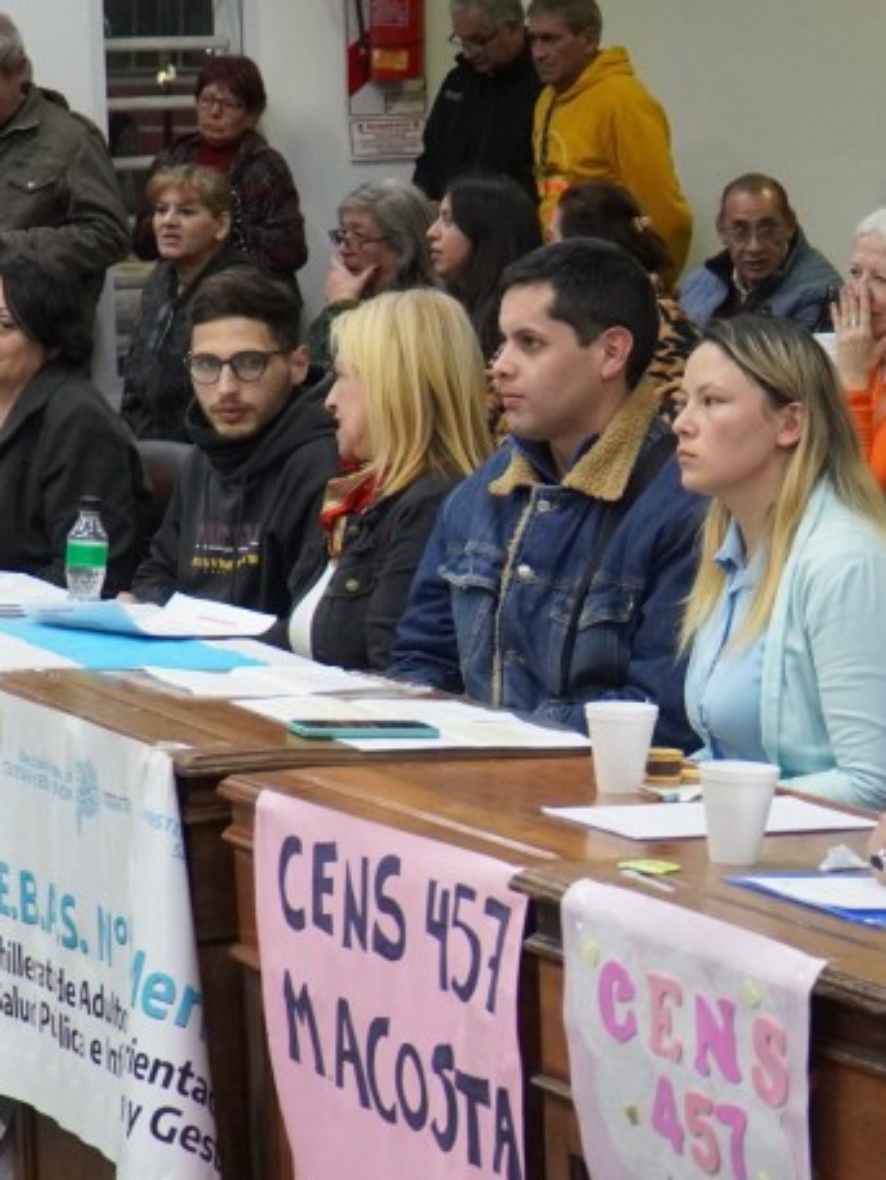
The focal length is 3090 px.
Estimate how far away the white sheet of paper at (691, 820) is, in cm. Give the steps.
Edge pixels: (542, 810), (871, 824)
Real size: about 32.2 cm
Size in the image = sqrt((871 - 542)^2 + (824 - 810)^2) = 329 px
Distance from the camera = focal length * real size / size in the image = 3090 * 32.2 / 329 = 302.4 cm
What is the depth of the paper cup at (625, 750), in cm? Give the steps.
Edge pixels: (620, 701), (620, 798)
Real size: about 9.9 cm
Size in the image = 798 - 701 = 97 px
Distance from the camera = focal length * real size / size in the image = 3090 * 9.9 / 97 = 315.4 cm
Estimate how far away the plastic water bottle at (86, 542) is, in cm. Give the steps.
Edge pixels: (91, 496), (82, 602)
Real size: about 16.9 cm
Size in the image = sqrt((91 - 82)^2 + (602 - 496)^2) = 106 px
Distance from the camera = focal length * real size / size in the image = 3090 * 16.9 / 106 = 492.7 cm
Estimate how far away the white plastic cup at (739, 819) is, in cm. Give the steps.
Edge pixels: (739, 760), (739, 866)
Real size: about 9.5 cm
Size in the image = 866 - 760 = 106 px
Distance from the camera = focal length * real size / size in the image = 3090 * 9.5 / 106 = 276.9 cm
